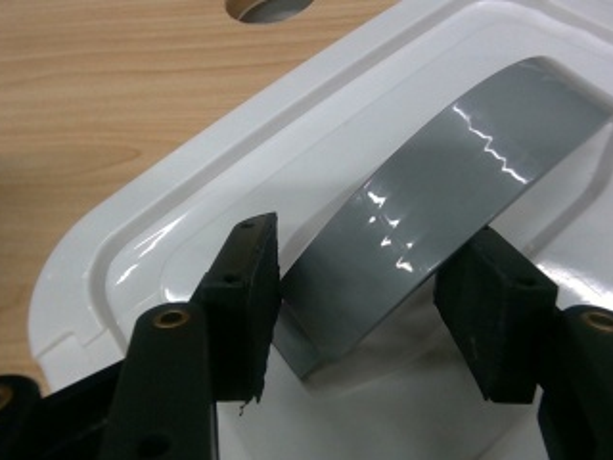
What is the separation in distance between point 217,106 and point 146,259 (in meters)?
0.073

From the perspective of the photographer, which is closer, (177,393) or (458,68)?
(177,393)

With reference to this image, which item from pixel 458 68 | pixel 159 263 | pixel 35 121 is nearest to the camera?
pixel 159 263

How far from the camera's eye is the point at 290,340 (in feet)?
0.330

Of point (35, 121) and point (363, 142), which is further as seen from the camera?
point (35, 121)

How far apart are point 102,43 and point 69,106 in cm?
4.5

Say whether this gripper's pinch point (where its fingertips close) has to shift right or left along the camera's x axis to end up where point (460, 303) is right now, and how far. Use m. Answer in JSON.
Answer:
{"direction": "right", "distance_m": 0.020}

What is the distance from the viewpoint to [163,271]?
0.143 m

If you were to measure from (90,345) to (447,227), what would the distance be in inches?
4.14

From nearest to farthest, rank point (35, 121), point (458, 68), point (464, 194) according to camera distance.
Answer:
point (464, 194)
point (458, 68)
point (35, 121)

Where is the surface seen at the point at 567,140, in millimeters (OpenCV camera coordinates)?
(57, -20, 89)

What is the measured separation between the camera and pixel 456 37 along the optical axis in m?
0.174

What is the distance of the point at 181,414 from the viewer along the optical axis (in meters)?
0.051

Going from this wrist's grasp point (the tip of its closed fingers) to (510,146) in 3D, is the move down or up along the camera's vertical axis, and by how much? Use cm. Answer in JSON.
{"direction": "up", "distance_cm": 2.5}

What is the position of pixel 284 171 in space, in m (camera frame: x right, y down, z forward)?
(-0.008, -0.022, 0.155)

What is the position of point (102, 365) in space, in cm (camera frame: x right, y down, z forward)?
(-5.8, 3.9, 12.0)

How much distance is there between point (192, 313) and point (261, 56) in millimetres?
151

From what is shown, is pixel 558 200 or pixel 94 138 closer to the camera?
pixel 558 200

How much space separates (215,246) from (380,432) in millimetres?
78

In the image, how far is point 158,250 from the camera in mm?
148

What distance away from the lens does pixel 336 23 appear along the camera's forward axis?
0.192 m

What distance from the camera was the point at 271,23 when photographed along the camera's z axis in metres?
0.200

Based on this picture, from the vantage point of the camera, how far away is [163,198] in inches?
5.99

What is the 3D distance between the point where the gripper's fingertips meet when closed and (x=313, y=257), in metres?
0.024

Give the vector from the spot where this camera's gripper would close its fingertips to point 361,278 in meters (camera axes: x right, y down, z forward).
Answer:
(0.001, 0.005, -0.015)

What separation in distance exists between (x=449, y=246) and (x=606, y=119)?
0.171ft

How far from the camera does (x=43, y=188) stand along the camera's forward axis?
17.3 cm
